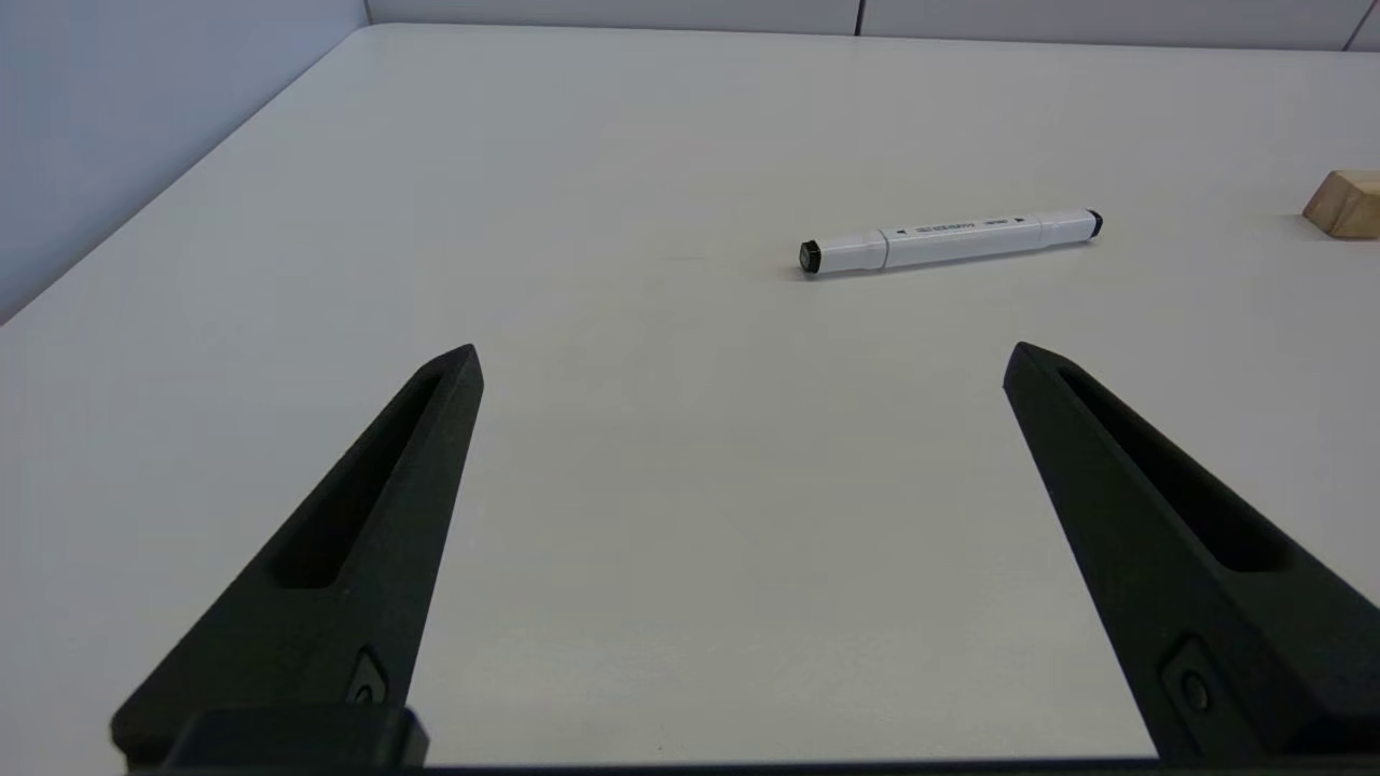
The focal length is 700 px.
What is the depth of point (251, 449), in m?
0.227
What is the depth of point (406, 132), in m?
0.417
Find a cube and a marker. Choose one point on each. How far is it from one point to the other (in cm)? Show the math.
Cube: pixel (1342, 202), depth ≈ 34.0 cm
Marker: pixel (948, 240), depth ≈ 31.3 cm
Difference across the image ≈ 20.6 cm
Depth difference = 34.0 - 31.3 = 2.7 cm
Distance = √(difference across the image² + depth difference²) = √(20.6² + 2.7²) = 20.8 cm
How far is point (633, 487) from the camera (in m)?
0.219
